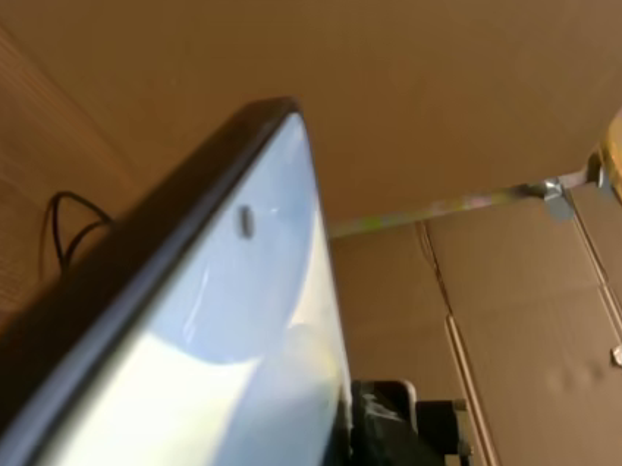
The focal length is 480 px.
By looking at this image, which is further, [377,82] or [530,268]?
[530,268]

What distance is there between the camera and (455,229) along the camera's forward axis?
1.012 m

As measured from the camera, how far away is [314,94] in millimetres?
614

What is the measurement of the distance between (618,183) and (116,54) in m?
0.992

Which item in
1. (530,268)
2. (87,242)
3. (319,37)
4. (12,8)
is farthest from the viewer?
(530,268)

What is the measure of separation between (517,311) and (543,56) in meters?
0.506

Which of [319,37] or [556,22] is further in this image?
[556,22]

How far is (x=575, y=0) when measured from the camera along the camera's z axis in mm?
552

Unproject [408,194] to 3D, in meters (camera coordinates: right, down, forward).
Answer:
(0.186, -0.074, 0.919)

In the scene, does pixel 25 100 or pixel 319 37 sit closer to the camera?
pixel 25 100

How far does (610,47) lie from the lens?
63.3 centimetres

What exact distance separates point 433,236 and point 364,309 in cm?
21.5

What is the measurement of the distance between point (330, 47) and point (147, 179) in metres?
0.335

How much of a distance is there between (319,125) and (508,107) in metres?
0.290

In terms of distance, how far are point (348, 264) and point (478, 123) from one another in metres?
0.403

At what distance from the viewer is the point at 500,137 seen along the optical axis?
78.8 cm

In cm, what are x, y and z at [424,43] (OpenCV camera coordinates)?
(13.5, -22.5, 57.0)

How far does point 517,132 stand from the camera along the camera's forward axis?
783mm

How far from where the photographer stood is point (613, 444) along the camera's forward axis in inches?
33.00

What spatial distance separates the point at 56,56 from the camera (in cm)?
47.8

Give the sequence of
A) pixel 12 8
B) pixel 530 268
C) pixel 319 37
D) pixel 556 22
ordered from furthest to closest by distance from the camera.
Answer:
pixel 530 268
pixel 556 22
pixel 319 37
pixel 12 8

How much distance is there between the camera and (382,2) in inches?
19.87

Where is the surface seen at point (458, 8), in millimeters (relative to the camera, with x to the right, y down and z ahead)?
(162, -248, 530)
